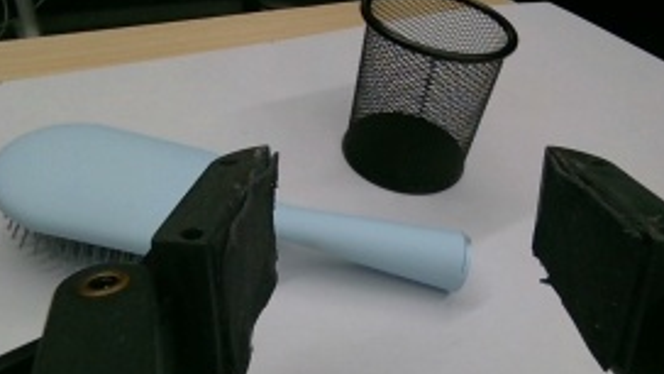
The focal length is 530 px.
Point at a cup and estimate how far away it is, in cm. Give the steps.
Pixel: (428, 118)
Edges: (358, 81), (486, 99)
Size in the image = √((486 - 358)² + (99 - 81)²) = 129 px
Physical size ≈ 7.4 cm
Depth = focal length × physical size / size in the image = 530 × 7.4 / 129 = 30.4 cm
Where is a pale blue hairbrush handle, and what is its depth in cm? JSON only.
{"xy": [91, 182], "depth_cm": 23.0}
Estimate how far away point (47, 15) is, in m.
1.702
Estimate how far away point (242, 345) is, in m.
0.084
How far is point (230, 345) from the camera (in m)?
0.080
